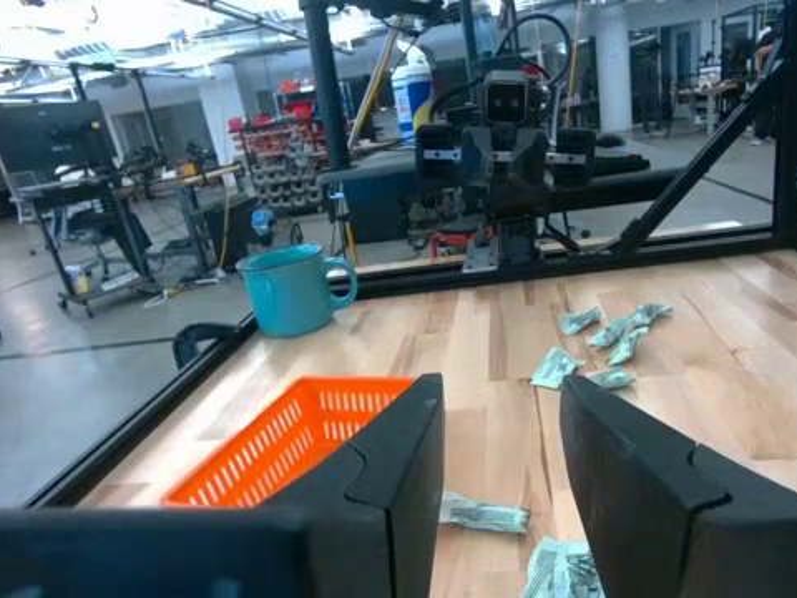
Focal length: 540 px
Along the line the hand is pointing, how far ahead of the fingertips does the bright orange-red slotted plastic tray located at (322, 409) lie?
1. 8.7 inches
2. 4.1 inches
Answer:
1
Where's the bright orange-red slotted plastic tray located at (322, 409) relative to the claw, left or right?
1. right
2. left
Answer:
2
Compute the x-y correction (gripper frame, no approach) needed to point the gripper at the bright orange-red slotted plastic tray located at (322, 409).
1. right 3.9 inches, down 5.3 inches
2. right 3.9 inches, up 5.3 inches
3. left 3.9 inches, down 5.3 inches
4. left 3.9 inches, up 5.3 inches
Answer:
3
